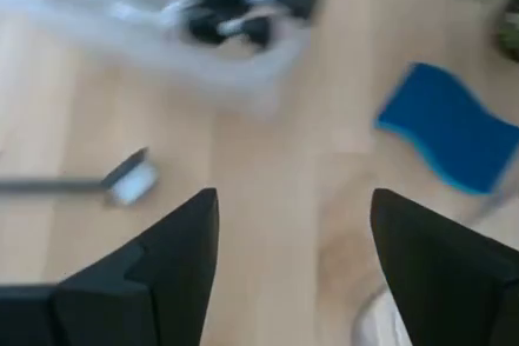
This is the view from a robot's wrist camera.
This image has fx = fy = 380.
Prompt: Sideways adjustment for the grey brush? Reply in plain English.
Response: Estimate: 7.5 in left.

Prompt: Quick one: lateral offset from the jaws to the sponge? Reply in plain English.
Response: Should be 6.1 in right.

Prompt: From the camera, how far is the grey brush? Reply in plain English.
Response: About 13.6 in.

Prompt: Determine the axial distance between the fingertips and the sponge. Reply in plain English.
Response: 7.8 in ahead.

